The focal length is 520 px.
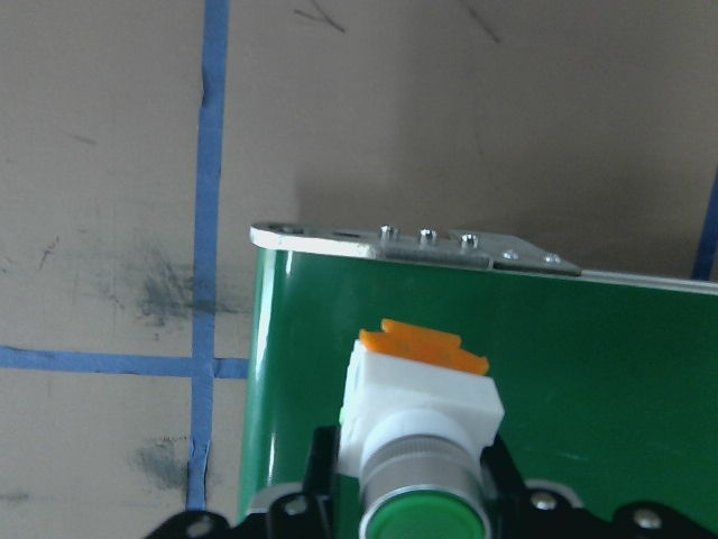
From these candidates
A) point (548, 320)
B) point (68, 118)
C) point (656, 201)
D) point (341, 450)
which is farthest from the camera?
point (656, 201)

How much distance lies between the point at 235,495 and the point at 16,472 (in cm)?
10.9

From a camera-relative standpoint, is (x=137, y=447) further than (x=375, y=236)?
Yes

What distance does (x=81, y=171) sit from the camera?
0.229 meters

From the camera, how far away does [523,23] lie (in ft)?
0.750

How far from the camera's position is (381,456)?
0.127m

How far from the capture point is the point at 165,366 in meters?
0.251

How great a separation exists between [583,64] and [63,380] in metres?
0.285

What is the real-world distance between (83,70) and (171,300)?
106 millimetres

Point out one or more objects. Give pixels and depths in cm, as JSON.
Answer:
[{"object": "green conveyor belt", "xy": [583, 371], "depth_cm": 19.3}]

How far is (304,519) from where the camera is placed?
0.107 meters

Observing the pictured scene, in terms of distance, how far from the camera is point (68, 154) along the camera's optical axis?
8.92 inches

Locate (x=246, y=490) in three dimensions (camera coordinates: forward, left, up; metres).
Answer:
(0.195, 0.045, -0.084)

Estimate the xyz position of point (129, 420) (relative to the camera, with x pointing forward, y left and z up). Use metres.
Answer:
(0.255, 0.116, -0.076)

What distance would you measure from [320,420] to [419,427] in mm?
65

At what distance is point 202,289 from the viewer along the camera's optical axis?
9.60 inches

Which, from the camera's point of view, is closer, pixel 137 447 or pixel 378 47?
pixel 378 47

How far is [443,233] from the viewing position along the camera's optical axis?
24.6 centimetres
